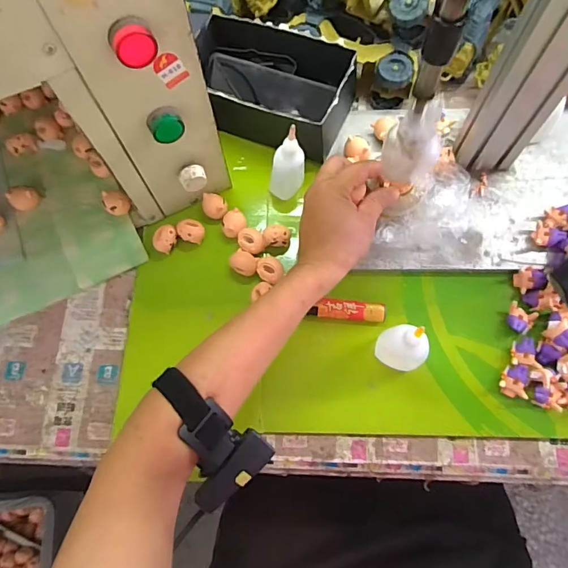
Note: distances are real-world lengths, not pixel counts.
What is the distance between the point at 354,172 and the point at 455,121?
185mm

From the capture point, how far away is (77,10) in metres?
0.266

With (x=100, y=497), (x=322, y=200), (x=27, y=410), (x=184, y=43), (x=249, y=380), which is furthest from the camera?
(x=27, y=410)

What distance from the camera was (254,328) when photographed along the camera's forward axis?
360 millimetres

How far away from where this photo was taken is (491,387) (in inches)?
16.81

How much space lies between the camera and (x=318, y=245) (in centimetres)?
39.5

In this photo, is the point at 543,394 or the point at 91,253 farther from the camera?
the point at 91,253

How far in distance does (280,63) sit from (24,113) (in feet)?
1.044

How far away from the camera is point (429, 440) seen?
420 millimetres

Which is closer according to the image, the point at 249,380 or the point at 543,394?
the point at 249,380

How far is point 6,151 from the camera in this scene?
522 millimetres

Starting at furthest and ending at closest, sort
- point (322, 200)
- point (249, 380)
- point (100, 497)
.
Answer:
point (322, 200) > point (249, 380) > point (100, 497)

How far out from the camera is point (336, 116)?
494 millimetres

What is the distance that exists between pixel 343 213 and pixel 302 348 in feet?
0.474

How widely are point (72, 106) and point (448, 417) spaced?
0.420 m

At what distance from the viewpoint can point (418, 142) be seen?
0.359 meters

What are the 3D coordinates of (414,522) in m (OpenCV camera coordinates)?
(0.150, 0.275, 0.507)

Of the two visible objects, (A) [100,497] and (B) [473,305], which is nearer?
(A) [100,497]

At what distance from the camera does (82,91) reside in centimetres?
31.6

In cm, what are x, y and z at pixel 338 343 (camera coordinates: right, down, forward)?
(5.6, 6.1, 45.4)

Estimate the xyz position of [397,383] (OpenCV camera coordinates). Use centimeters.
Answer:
(11.4, 9.9, 44.0)

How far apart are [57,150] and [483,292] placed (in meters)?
0.508

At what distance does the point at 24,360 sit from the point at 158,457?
0.787ft
